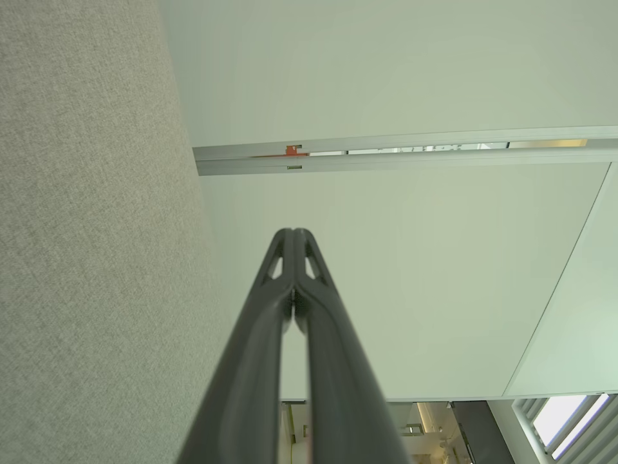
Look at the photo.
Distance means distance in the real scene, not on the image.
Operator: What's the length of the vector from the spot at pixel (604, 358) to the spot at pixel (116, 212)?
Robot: about 161.7 centimetres
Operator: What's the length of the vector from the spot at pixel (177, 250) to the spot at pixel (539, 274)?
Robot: about 102.7 centimetres
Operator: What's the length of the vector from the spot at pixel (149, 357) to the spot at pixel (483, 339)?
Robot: about 111.7 centimetres
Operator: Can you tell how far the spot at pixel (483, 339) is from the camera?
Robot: about 108.7 centimetres
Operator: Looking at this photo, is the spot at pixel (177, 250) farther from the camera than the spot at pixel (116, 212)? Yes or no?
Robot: yes
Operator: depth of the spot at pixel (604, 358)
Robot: about 117.9 centimetres
